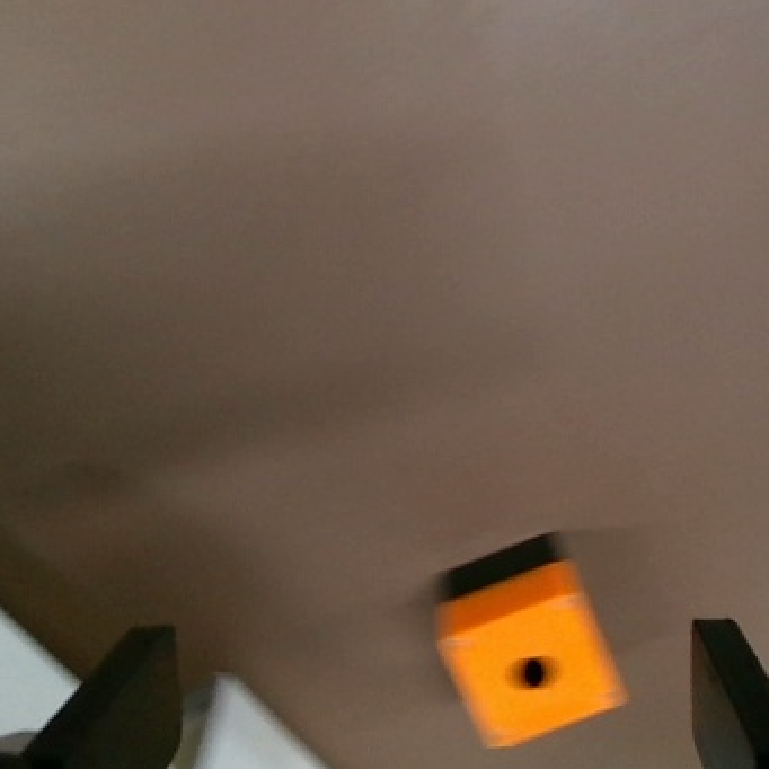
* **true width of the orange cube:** 81 mm.
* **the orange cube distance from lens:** 454 mm.
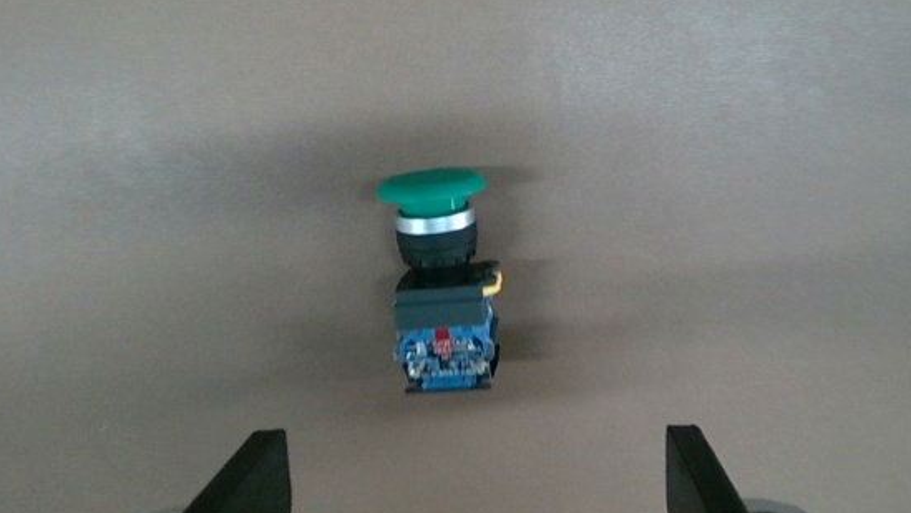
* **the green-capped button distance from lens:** 224 mm.
